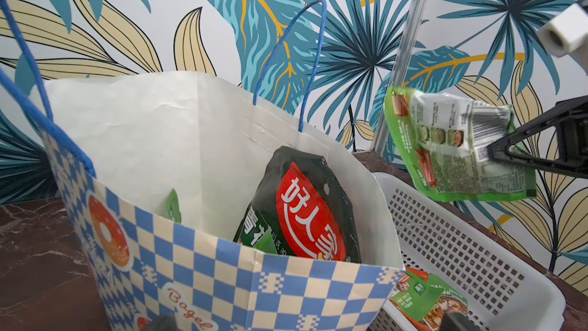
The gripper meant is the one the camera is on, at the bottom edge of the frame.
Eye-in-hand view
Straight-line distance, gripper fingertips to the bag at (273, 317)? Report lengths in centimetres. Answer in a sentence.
The bag at (273, 317) lies roughly 5.8 centimetres from the fingertips.
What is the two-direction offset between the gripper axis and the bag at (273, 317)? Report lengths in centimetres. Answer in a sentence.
In the gripper's own frame, pointing the fingers straight at the bag at (273, 317) calls for a shift of 1.8 centimetres to the left and 4.4 centimetres down.
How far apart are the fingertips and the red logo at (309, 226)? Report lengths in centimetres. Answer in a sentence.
The separation between the fingertips and the red logo at (309, 226) measures 14.9 centimetres.
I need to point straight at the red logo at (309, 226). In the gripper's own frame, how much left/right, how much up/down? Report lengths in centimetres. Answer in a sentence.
The in-plane displacement from the gripper axis to the red logo at (309, 226) amounts to 0.2 centimetres to the right and 6.5 centimetres down.
